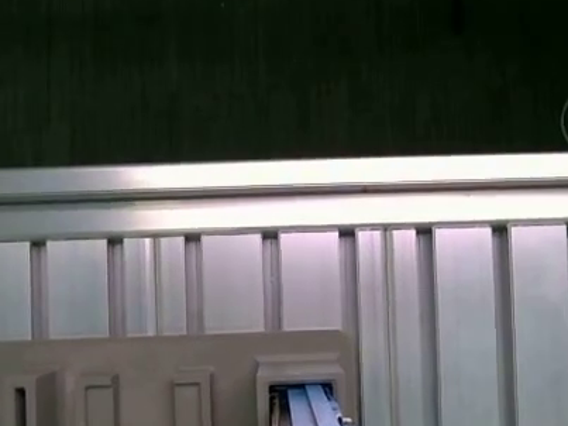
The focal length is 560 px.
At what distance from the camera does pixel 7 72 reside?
1.142 metres

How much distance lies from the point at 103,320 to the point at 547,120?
1087 millimetres

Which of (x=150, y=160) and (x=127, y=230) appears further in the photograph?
(x=150, y=160)

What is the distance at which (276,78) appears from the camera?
1140 mm

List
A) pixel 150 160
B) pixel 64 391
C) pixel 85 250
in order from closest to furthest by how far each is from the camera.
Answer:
pixel 64 391 < pixel 85 250 < pixel 150 160

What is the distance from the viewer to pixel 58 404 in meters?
0.261

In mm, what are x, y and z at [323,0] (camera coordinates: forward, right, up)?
(1160, 80, 423)

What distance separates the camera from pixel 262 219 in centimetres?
28.8

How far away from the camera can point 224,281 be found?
0.284 meters

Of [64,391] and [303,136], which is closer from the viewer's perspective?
[64,391]

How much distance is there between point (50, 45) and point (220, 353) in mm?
1055

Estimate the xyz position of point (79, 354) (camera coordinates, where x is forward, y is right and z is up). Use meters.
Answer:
(0.271, -0.101, -0.070)

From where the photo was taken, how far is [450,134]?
112.9cm

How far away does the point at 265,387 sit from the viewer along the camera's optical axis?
9.59 inches

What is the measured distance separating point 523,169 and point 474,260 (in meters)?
0.054

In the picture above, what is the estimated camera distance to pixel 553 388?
278mm

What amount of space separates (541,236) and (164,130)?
36.73 inches

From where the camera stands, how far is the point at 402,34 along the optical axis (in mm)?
1154

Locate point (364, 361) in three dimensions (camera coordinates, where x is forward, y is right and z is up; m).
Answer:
(0.278, 0.041, -0.076)

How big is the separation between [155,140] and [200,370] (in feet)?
2.986

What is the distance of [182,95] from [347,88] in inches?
12.91

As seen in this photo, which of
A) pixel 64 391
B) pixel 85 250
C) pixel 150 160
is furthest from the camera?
pixel 150 160

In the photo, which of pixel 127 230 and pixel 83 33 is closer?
pixel 127 230
